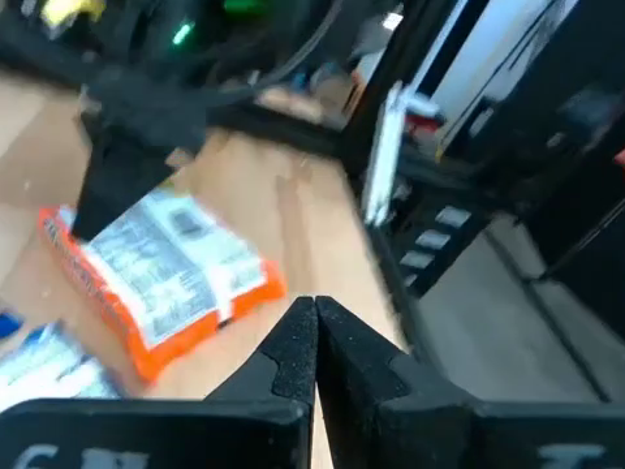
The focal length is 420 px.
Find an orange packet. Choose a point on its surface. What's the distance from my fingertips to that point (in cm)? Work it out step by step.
Where the fingertips would meet: pixel (311, 312), depth ≈ 11.0 cm
Orange packet: pixel (173, 275), depth ≈ 26.4 cm
Ahead = object depth − fingertip depth = 26.4 − 11.0 = 15.4 cm
Right of the fingertips ≈ -7.2 cm
Down from the fingertips ≈ 0.4 cm
Straight-line distance = √(ahead² + right² + down²) = √(15.4² + (-7.2)² + 0.4²) = 17.0 cm
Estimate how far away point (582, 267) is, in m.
2.185
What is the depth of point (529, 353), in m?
1.791
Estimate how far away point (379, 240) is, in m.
0.433
